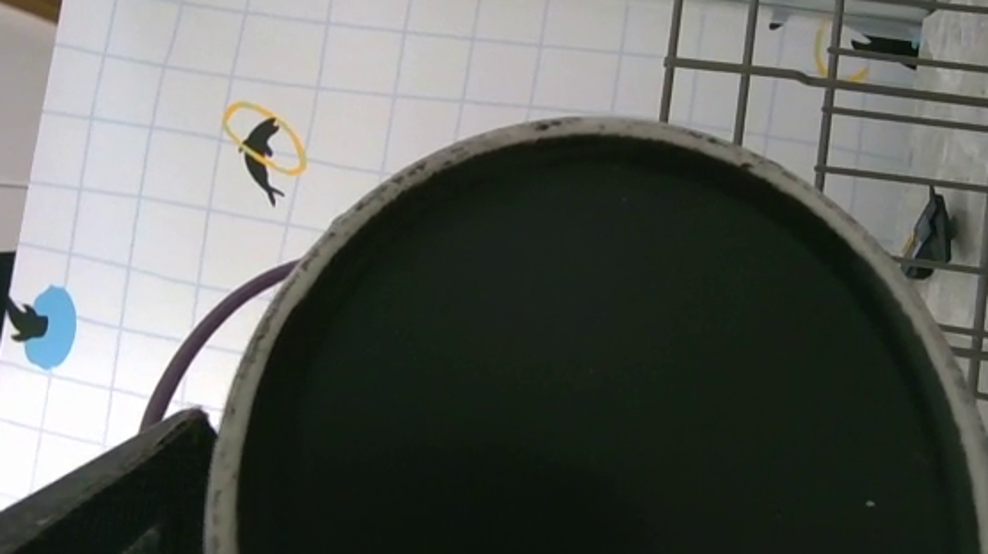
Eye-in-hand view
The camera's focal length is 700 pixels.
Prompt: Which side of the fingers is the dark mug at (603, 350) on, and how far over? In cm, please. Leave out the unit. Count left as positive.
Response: -0.6

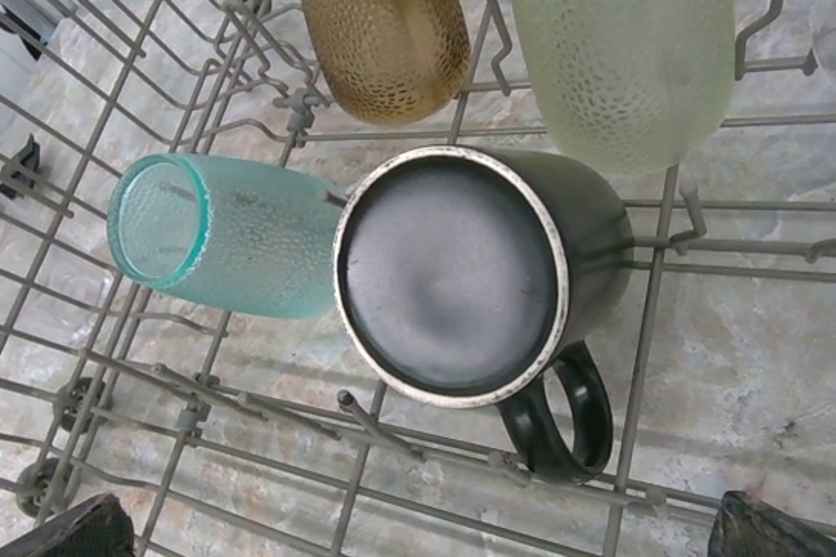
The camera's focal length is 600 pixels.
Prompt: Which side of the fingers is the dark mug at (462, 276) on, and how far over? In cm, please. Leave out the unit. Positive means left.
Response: -1.3

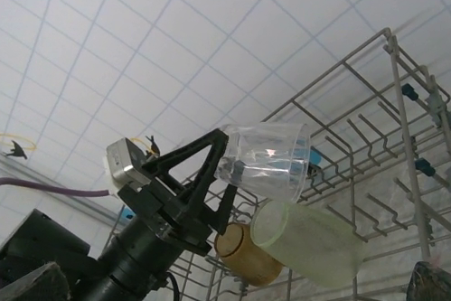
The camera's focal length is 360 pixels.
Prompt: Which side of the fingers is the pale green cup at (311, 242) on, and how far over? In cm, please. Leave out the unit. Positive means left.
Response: -8.2

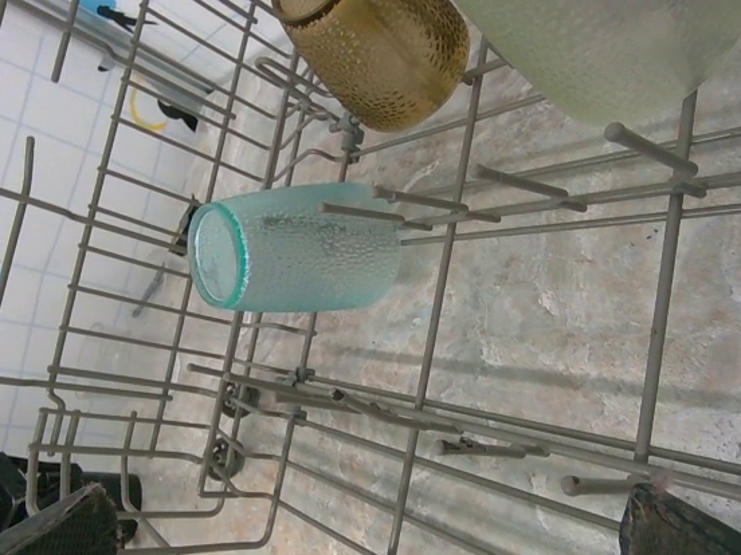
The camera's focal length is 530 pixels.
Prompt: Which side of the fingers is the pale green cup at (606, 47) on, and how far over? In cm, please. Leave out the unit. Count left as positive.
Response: -7.8

